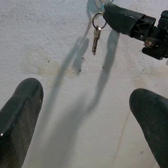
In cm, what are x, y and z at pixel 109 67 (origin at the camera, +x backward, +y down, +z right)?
(-31.0, -3.6, 5.4)

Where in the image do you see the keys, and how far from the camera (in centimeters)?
(96, 39), 26.4 centimeters

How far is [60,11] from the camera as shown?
0.226 metres

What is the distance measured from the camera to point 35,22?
219mm

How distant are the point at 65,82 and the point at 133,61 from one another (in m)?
0.161

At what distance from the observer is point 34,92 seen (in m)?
0.083

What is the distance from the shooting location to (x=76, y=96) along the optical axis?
31.4 cm

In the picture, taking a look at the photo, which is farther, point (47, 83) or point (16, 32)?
point (47, 83)

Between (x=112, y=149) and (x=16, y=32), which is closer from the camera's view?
(x=16, y=32)

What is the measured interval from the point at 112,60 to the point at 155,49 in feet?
0.380

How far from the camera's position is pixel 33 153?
346 mm

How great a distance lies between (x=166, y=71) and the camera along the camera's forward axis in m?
0.381

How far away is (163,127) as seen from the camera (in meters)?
0.070

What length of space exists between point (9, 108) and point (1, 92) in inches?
8.55

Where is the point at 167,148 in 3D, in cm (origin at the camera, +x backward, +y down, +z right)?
(-6.9, 3.1, 3.9)

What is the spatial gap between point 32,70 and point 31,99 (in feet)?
0.624

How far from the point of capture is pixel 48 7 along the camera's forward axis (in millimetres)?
217

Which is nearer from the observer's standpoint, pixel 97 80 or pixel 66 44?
pixel 66 44
